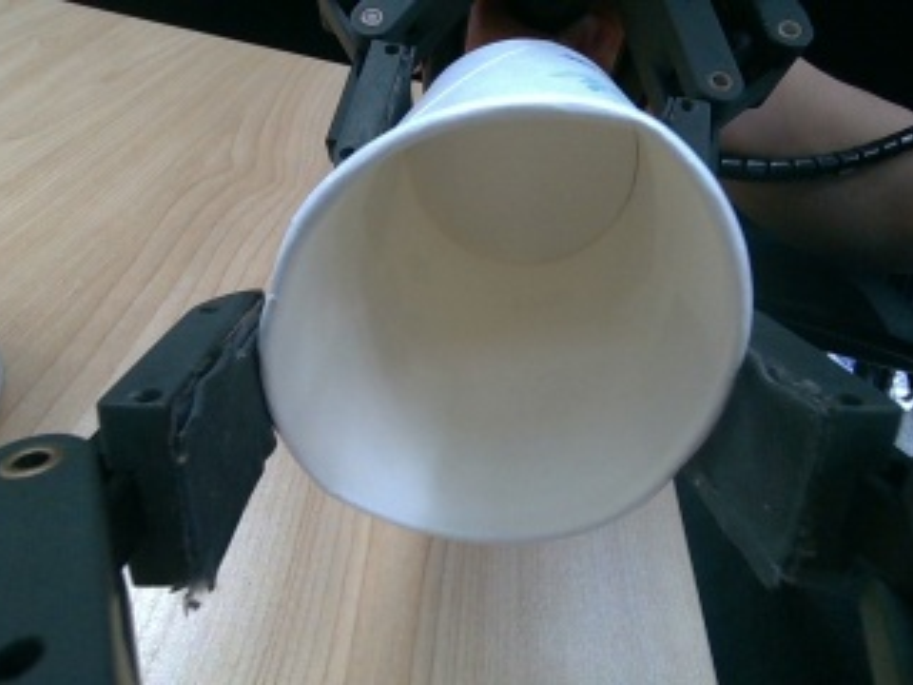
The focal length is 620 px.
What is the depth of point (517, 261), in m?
0.140
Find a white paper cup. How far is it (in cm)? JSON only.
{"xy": [509, 312], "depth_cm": 12.6}
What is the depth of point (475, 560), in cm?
19.5
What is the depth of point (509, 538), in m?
0.092
